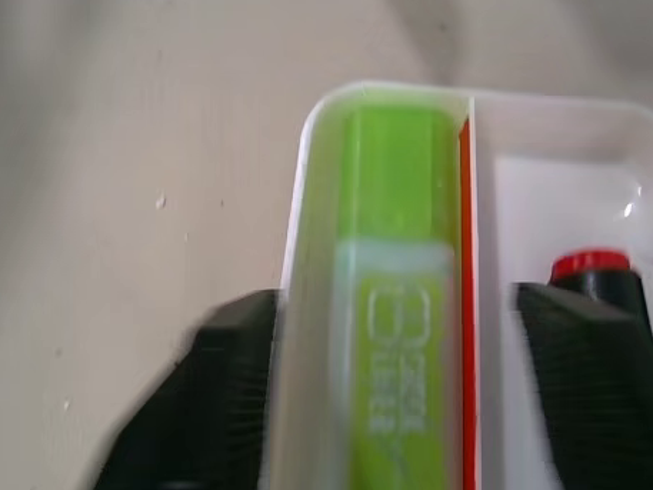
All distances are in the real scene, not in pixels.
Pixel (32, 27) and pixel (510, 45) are 15cm apart.
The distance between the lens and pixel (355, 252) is 12cm.
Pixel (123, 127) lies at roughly 16cm from the camera.
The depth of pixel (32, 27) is 18cm.
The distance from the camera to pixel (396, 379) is 11cm.
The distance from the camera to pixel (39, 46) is 18cm.
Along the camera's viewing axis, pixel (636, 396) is 6cm out.
